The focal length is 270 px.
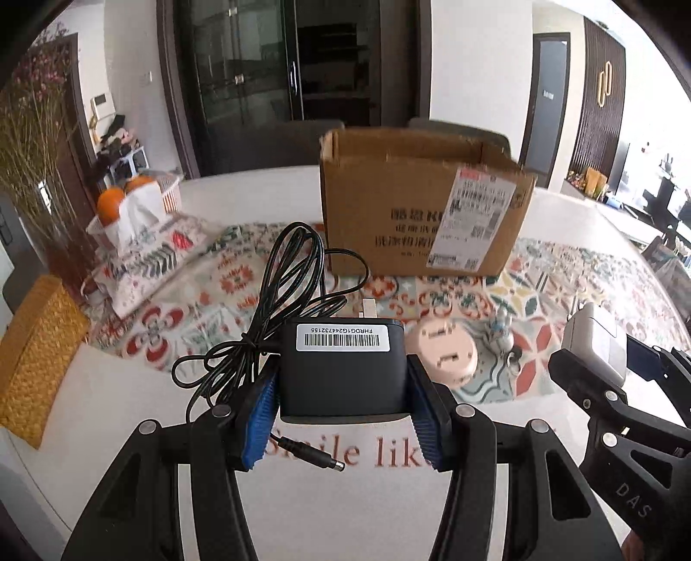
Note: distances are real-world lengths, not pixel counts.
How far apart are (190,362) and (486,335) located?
32.7cm

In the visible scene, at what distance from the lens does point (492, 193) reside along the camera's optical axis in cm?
23.2

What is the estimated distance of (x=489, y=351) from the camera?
246 mm

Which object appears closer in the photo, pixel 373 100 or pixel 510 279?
pixel 510 279

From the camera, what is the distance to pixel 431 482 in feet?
0.542

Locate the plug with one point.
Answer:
[313, 454]

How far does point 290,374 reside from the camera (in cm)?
9.7

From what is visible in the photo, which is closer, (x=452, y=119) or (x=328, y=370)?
(x=328, y=370)

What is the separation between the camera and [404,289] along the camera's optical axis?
1.030 feet

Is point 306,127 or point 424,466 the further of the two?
point 306,127

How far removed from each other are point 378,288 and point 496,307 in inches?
5.94

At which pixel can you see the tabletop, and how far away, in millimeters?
[130,401], 210 millimeters

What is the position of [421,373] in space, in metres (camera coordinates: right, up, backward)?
(0.031, -0.032, -0.098)

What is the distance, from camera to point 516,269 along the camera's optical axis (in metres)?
0.335

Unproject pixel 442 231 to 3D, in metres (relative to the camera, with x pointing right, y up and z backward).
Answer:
(0.110, 0.069, -0.272)

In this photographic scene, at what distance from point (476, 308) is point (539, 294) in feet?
0.384

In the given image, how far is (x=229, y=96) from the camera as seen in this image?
1191mm

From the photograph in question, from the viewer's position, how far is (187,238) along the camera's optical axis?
13.83 inches

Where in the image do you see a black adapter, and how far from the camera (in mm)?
(343, 371), 99 mm

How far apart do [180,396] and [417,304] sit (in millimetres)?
280
